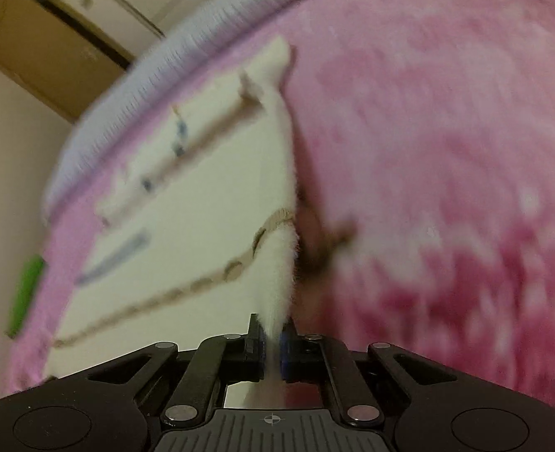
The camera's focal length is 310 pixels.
Looking through the camera, the brown door at (x=45, y=44) is about 145 cm away.
The segment joining the brown door at (x=45, y=44) and pixel (x=32, y=317) has a length of 197 cm.
Between pixel (x=342, y=275) and pixel (x=337, y=1), the one that comes first in depth is pixel (x=342, y=275).
Measured from the camera, the farther of pixel (x=32, y=317) and pixel (x=216, y=361) is pixel (x=32, y=317).
Of pixel (x=480, y=186) and pixel (x=122, y=39), the shallower in depth is pixel (x=480, y=186).
The direct distance between pixel (x=342, y=275) and pixel (x=480, y=186) works out to 10 cm.
The camera is separated from pixel (x=15, y=180) by 152 cm.
Going straight from pixel (x=122, y=39) to pixel (x=15, y=180) covers 120 cm.
